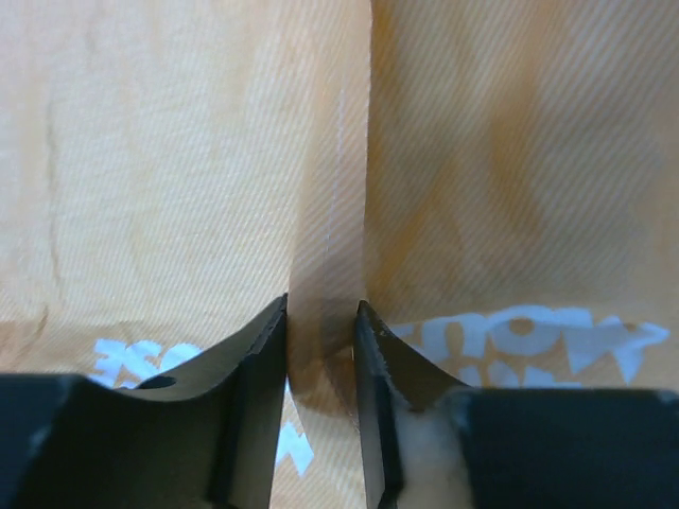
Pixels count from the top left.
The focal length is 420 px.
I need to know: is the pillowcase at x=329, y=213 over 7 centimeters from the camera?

yes

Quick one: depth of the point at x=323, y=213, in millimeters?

roughly 141 millimeters

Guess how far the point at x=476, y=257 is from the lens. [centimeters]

roughly 14.6 centimeters

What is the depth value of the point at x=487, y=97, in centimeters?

roughly 12.5 centimeters

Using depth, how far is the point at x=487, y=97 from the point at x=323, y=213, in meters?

roughly 0.063 meters

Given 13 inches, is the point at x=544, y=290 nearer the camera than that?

yes

